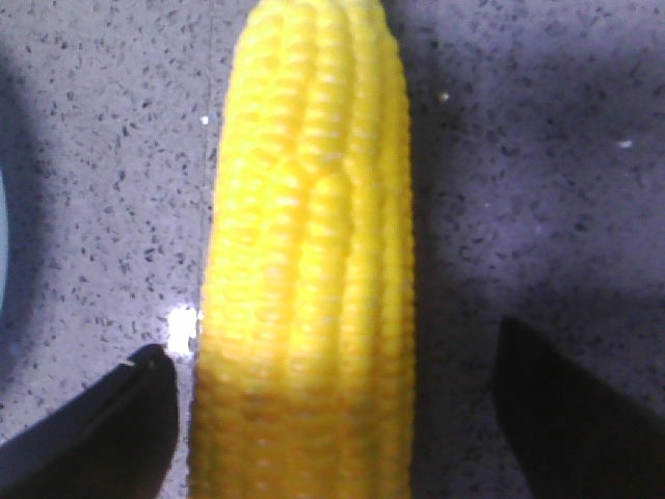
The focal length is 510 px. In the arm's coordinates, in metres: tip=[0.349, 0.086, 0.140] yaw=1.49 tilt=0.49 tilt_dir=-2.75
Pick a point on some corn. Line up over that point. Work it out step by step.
Corn: at (303, 405)
Spot straight below the gripper: (342, 378)
Offset right in the image ≈ -0.001 m
Offset up in the image ≈ 0.000 m
Image right, in the arm's axes = (cos(yaw), sin(yaw)) = (cos(1.49), sin(1.49)) = (0.081, 0.997)
Image up, in the arm's axes = (-sin(yaw), cos(yaw)) = (-0.997, 0.081)
Move = offset right × image right + offset up × image up = -0.001 × (0.081, 0.997) + 0.000 × (-0.997, 0.081) = (0.000, -0.001) m
Goal = tip + move = (0.349, 0.086) + (0.000, -0.001) = (0.349, 0.085) m
Length of the move = √(0.000² + (-0.001)²) = 0.001 m
Lined up before the move (within 0.02 m)? 0.001 < 0.02, so yes
